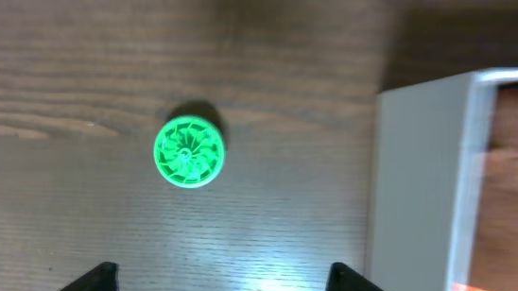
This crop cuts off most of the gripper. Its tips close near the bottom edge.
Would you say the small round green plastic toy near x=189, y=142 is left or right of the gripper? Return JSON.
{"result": "left"}
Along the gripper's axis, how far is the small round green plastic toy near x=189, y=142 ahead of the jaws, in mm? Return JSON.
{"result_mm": 133}
